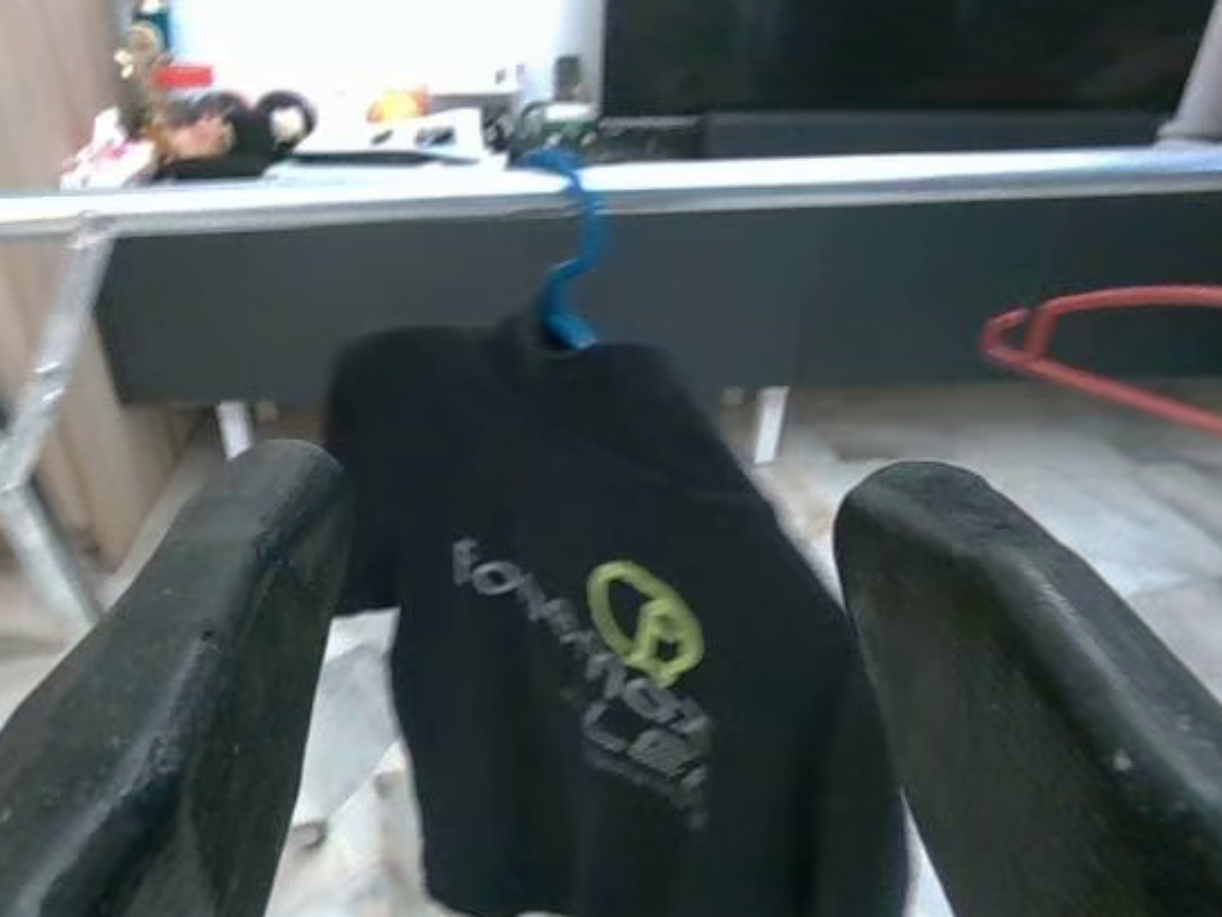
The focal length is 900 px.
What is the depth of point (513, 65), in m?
1.515
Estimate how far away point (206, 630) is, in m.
0.067
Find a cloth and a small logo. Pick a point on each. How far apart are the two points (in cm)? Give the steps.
Cloth: at (636, 703), depth ≈ 45.6 cm
Small logo: at (665, 645), depth ≈ 42.3 cm
Offset across the image ≈ 3.7 cm
Depth offset = 45.6 − 42.3 = 3.3 cm
Distance = √(offset across the image² + depth offset²) = √(3.7² + 3.3²) = 5.0 cm
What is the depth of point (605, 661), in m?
0.462
